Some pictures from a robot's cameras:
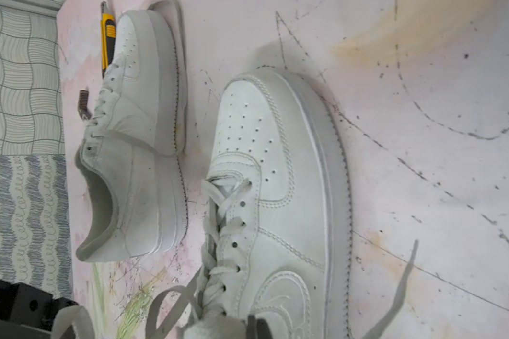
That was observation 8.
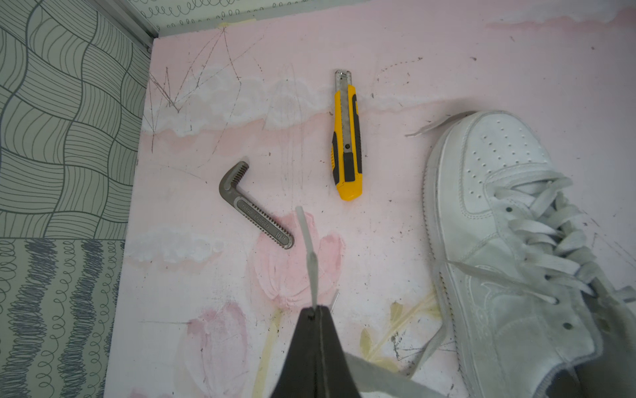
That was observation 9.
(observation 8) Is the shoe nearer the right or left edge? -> Left.
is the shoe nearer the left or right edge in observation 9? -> Right.
